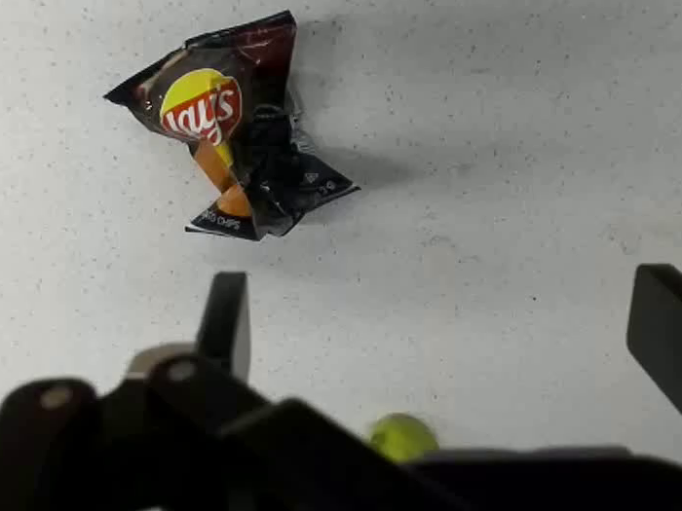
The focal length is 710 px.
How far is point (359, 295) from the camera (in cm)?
55.5
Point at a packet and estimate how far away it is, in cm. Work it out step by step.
Location: (209, 98)
Endpoints: (188, 39), (297, 220)
Size in pixels = √((297 - 188)² + (220 - 39)²) = 211 px
Real size ≈ 12.8 cm
Depth = focal length × real size / size in pixels = 710 × 12.8 / 211 = 43.1 cm
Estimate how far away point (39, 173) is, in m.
0.490
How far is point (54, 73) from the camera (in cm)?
45.6
